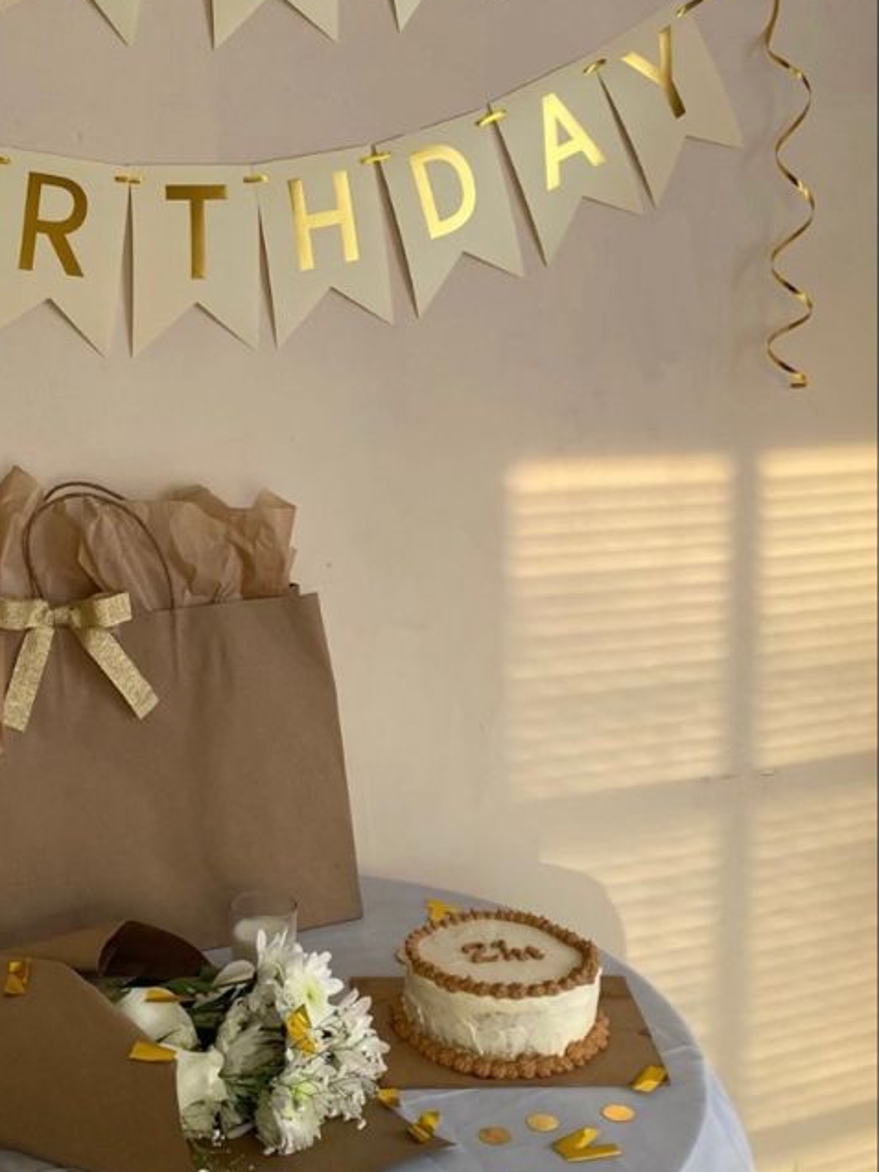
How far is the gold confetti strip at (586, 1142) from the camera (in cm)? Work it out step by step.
Opposite edges: (553, 1151), (617, 1143)
True size ≈ 4.4 cm
Size in the image = √((617 - 553)² + (1151 - 1143)²) = 64 px
Focal length ≈ 1730 px
Distance = focal length · true size / size in the image = 1730 · 4.4 / 64 = 118.9 cm
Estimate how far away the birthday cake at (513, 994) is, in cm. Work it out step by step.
Opposite edges: (398, 994), (601, 994)
True size ≈ 15.3 cm
Size in the image = 601 - 398 = 203 px
Distance = focal length · true size / size in the image = 1730 · 15.3 / 203 = 130.4 cm
